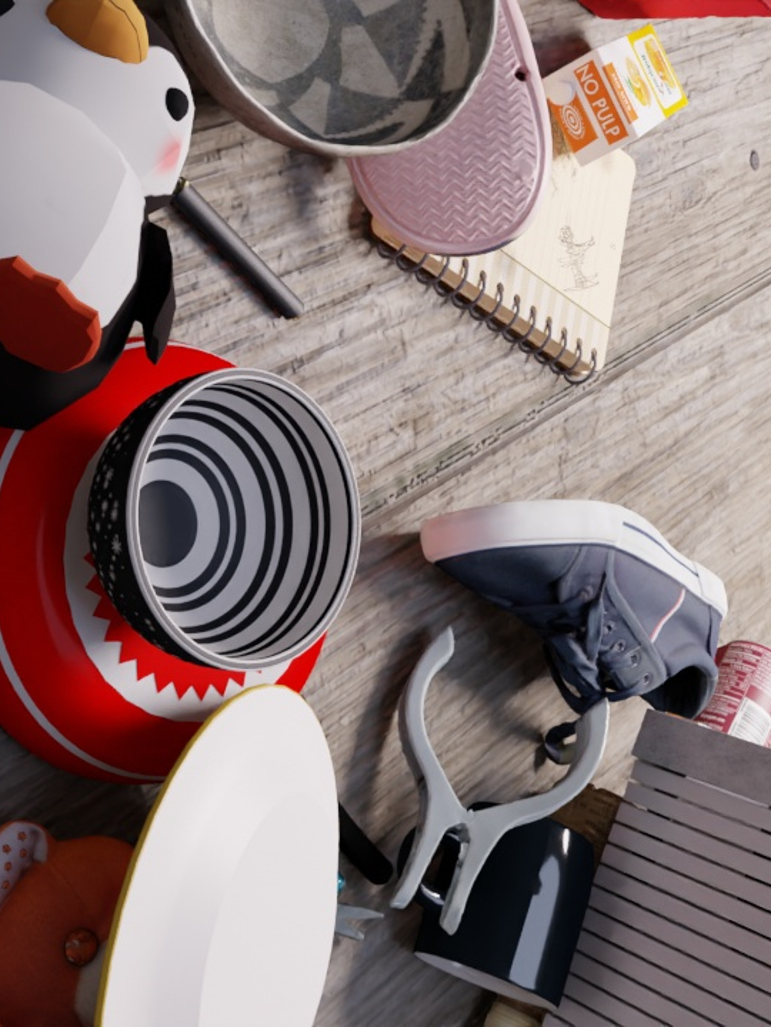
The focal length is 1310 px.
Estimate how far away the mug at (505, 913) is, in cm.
75.3
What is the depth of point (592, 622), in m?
0.732
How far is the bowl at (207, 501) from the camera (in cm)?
54.0
